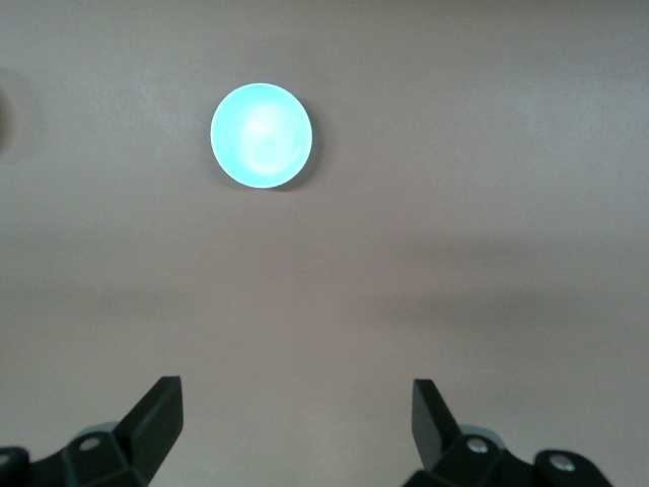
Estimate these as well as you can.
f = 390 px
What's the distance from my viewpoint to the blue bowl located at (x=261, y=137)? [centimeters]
49.8 cm
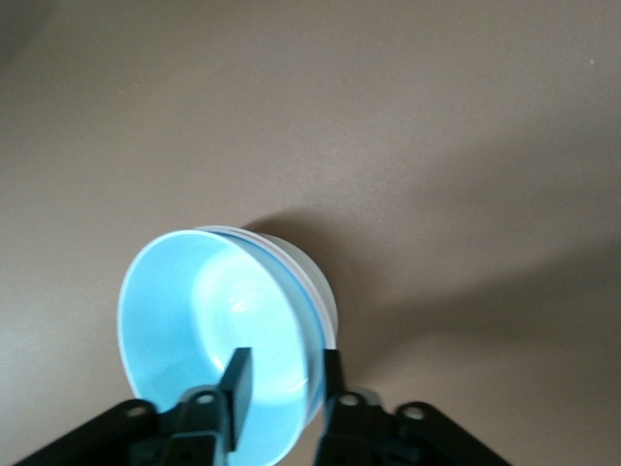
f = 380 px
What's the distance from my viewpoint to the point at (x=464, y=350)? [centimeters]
20.1 cm
